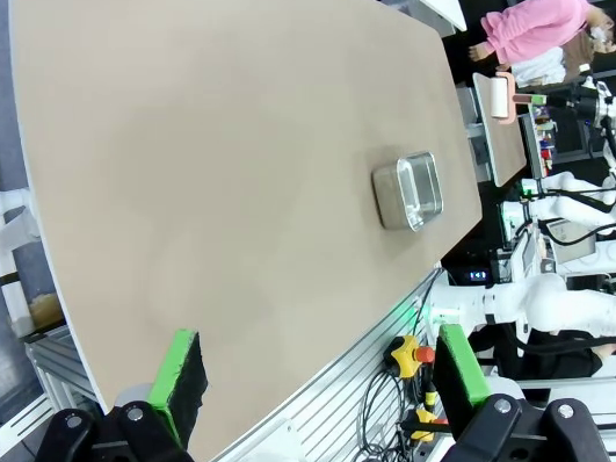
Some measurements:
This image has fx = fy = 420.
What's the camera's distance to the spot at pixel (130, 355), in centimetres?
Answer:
33.7
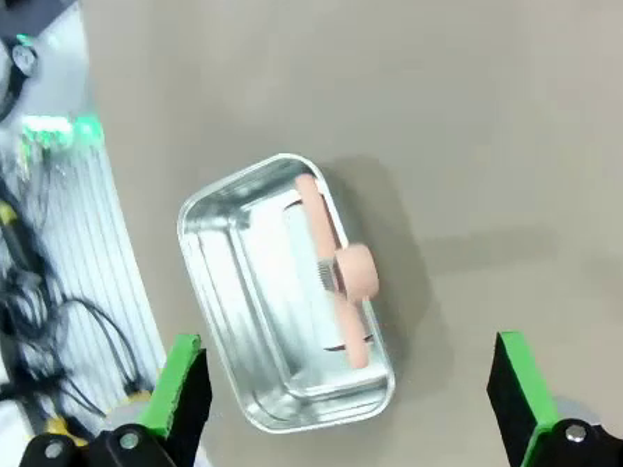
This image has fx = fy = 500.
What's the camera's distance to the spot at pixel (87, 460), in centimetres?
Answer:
9.3
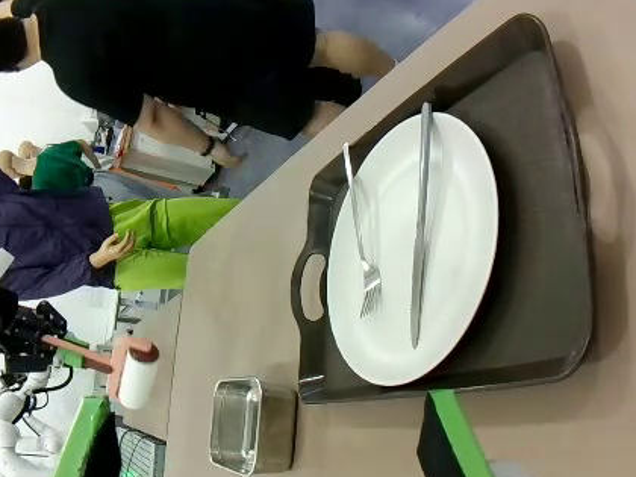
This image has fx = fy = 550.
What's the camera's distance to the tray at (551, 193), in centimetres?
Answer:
38.5
